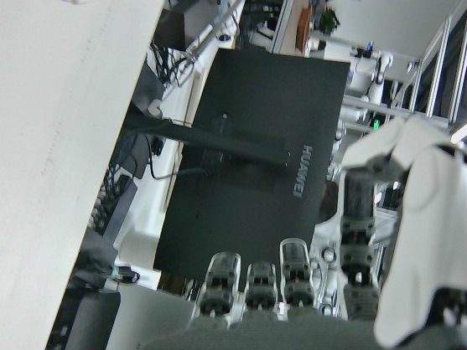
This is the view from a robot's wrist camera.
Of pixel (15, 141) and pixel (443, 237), pixel (443, 237) is higher.
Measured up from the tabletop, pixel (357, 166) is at 32.1 cm.
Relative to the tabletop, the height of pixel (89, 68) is 0.0 cm.
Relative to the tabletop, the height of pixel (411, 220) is 33.7 cm.
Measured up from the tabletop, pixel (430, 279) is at 34.3 cm.
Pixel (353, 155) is 31.9 cm above the tabletop.
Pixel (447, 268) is 34.6 cm above the tabletop.
